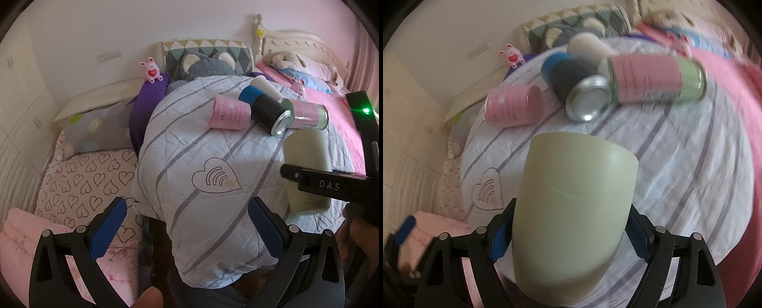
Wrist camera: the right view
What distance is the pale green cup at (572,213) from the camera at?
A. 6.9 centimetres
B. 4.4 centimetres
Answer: A
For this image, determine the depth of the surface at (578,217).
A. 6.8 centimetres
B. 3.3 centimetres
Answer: A
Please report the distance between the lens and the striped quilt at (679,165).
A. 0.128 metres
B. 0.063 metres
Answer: A
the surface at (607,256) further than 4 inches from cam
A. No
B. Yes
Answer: A
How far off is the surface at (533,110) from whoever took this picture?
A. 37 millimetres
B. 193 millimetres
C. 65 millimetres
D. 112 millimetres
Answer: B
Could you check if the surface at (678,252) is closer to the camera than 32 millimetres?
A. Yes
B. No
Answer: B
